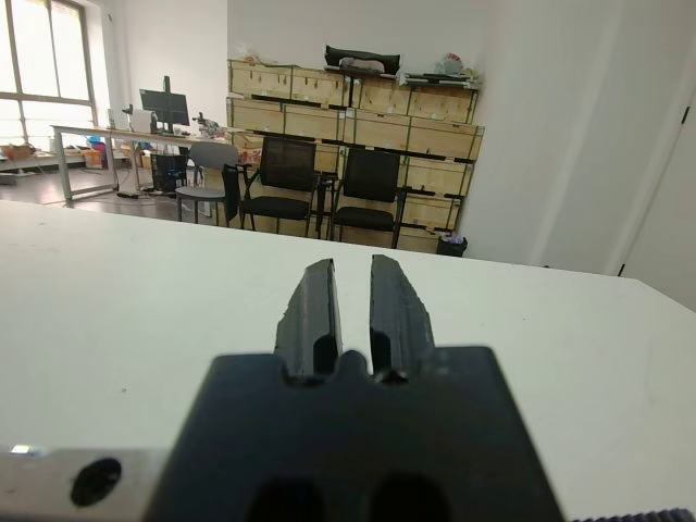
Input: What distance separates the spot at pixel (x=237, y=206) from the camera? Answer in a sentence.
Output: It's 233 centimetres away.
Input: How far is the spot at pixel (x=237, y=206) to the spot at pixel (x=612, y=214)? Tell me briefly.
Output: ~261 centimetres
Input: What's the z-distance of the spot at pixel (x=196, y=100) from the camera? Tell me briefly.
Output: Estimated at 379 centimetres.
Input: I want to know how far the spot at pixel (x=509, y=331) is from the camera. Tell me briefly.
Output: Close to 39 centimetres.
Input: Please tell me the depth of the spot at pixel (x=632, y=357) as seen from the camera. Answer in a sentence.
Output: The depth is 37 centimetres.
